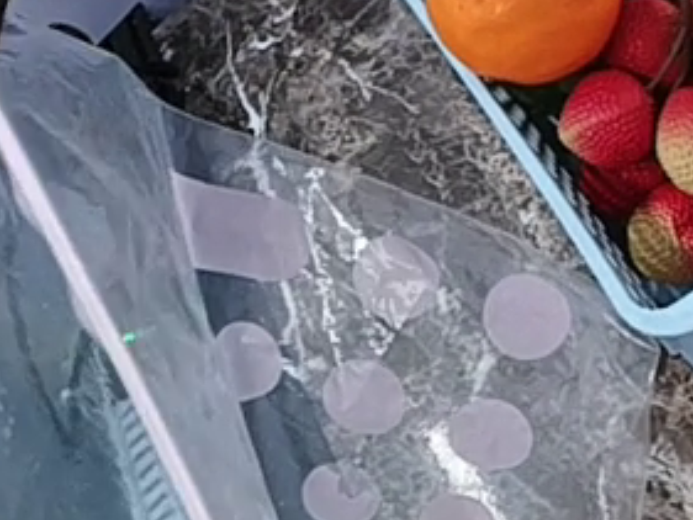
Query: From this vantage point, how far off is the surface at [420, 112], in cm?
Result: ~44.7 cm.
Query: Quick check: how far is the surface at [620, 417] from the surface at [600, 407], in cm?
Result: ~0.9 cm.
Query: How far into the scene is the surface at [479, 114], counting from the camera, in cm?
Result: ~42.1 cm.
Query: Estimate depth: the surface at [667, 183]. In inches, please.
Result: ~11.9 in.
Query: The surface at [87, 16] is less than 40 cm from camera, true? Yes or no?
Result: No.
